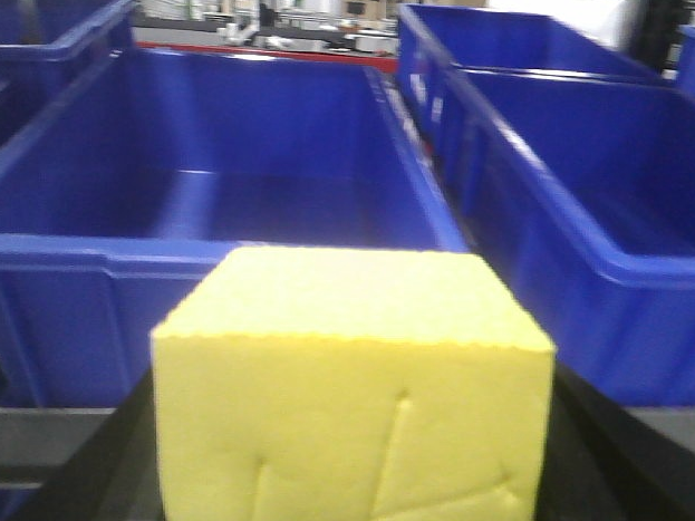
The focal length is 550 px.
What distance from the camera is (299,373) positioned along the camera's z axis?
0.074 metres

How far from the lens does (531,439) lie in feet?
0.267

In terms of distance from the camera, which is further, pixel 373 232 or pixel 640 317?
pixel 373 232

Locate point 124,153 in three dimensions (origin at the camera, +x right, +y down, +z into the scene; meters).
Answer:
(-0.291, -0.140, 0.725)

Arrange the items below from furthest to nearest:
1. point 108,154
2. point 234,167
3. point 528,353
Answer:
point 234,167 > point 108,154 > point 528,353

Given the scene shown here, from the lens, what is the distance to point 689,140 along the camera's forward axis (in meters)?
0.769

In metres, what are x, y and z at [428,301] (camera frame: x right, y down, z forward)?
(0.013, 0.006, 0.086)

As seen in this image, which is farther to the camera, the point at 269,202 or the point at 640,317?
the point at 269,202

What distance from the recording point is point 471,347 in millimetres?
74

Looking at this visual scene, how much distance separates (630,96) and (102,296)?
77.0cm

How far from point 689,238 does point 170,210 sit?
706mm

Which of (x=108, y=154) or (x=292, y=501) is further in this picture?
(x=108, y=154)

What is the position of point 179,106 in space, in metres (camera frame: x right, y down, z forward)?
(-0.233, -0.213, 0.765)

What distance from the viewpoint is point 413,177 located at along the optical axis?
491 mm

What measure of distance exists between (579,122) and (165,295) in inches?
27.06

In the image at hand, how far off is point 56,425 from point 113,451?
0.401 metres

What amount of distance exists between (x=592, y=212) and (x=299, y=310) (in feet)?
2.784

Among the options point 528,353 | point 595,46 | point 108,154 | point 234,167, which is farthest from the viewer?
point 595,46

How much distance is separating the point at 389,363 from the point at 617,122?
882mm

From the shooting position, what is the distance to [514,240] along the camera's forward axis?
1.901 feet

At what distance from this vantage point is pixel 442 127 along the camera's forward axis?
2.811 feet

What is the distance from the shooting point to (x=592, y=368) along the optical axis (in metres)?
0.448

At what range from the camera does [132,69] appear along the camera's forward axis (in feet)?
2.400
